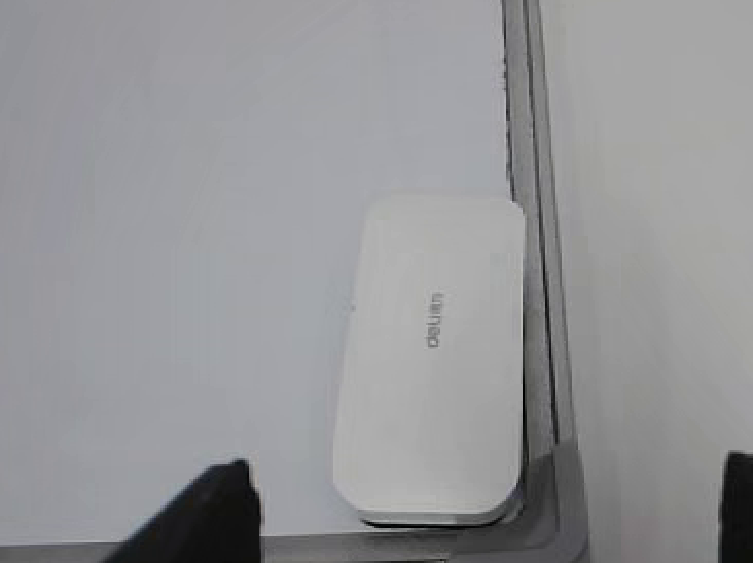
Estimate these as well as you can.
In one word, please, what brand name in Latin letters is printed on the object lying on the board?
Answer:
deli
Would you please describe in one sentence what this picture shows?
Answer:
A rounded rectangular object lies in the corner of a flat board with a grey frame, with dark gripper fingers visible at the edges of the view.
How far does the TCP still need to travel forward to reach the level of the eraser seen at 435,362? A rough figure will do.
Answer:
21 cm
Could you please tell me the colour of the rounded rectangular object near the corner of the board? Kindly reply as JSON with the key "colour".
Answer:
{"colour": "white"}
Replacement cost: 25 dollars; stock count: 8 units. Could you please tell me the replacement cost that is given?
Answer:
It is 25 dollars.
